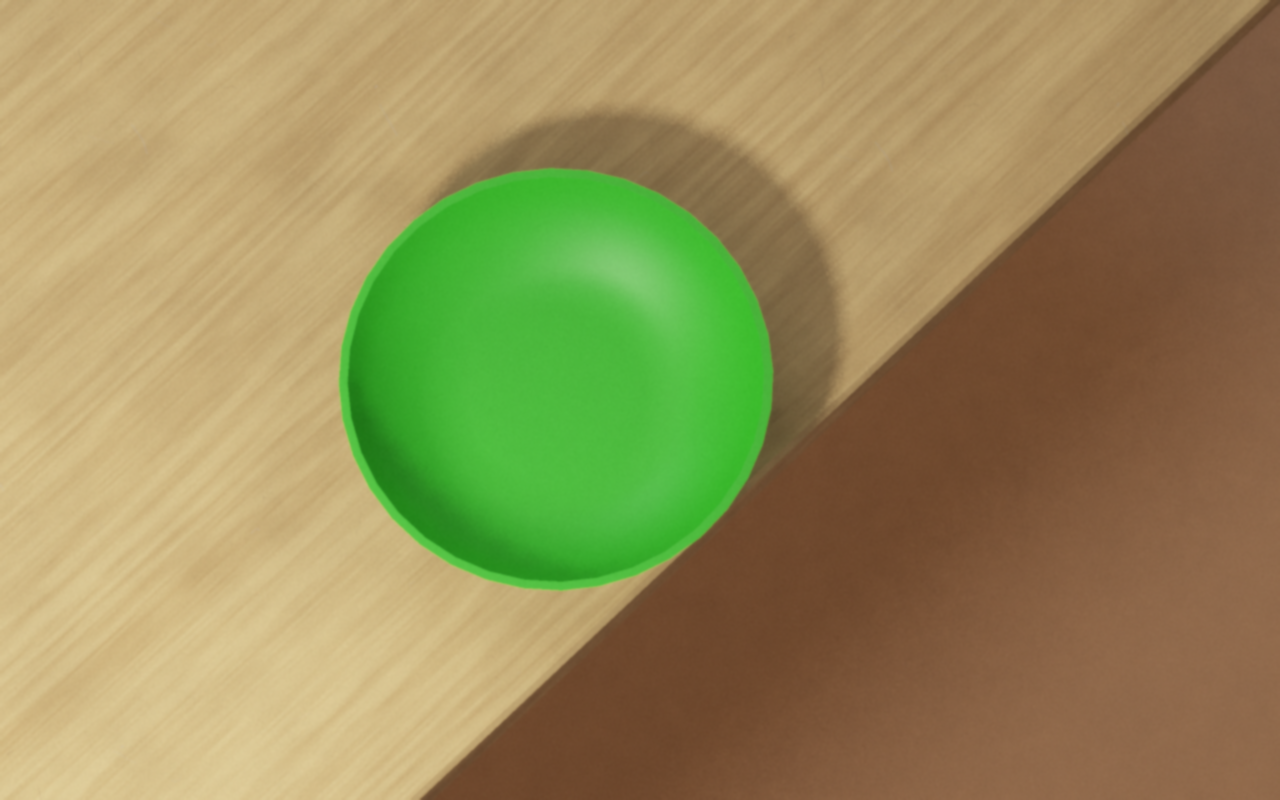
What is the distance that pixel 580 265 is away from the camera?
147.9cm

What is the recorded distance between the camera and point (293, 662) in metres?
1.45

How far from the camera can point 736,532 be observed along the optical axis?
2.31m

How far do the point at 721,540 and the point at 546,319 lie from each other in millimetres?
844

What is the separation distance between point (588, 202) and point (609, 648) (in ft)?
2.80

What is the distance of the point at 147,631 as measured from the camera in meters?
1.46

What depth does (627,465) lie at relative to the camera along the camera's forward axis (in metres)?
1.47

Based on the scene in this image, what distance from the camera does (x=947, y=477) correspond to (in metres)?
2.32

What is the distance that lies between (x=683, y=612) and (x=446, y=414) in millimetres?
845

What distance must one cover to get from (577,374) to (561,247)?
0.145ft

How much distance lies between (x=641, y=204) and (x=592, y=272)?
1.29 inches

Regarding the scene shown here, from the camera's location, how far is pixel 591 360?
147.5 cm

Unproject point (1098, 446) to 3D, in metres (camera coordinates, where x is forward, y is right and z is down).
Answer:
(2.326, 0.248, 0.025)

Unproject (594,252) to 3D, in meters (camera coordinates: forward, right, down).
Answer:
(1.477, -0.016, -0.051)

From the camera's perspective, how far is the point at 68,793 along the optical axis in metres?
1.44

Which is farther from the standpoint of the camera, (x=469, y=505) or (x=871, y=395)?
(x=871, y=395)

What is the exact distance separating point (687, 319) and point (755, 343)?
32mm

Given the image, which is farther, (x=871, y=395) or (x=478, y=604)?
(x=871, y=395)

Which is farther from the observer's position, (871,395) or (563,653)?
(871,395)

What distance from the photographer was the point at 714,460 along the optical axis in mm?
1454

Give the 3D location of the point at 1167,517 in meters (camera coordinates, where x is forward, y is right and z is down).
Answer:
(2.318, 0.285, 0.063)
